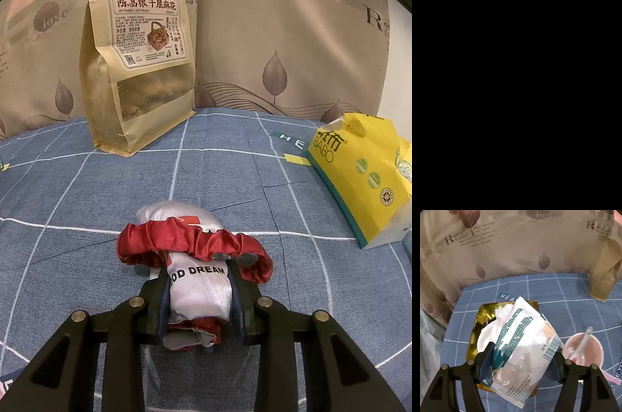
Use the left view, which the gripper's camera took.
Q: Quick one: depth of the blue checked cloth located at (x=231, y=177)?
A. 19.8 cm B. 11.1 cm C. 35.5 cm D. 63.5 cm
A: A.
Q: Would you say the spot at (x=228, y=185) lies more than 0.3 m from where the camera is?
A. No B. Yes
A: A.
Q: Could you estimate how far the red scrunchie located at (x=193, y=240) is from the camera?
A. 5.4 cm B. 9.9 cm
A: B.
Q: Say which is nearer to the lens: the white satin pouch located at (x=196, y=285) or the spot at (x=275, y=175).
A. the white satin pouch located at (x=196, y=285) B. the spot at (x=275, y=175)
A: A.
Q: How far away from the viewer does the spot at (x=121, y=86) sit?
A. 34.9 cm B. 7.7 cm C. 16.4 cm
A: C.
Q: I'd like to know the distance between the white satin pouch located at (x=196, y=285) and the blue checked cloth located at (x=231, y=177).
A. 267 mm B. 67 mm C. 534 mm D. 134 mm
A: D.
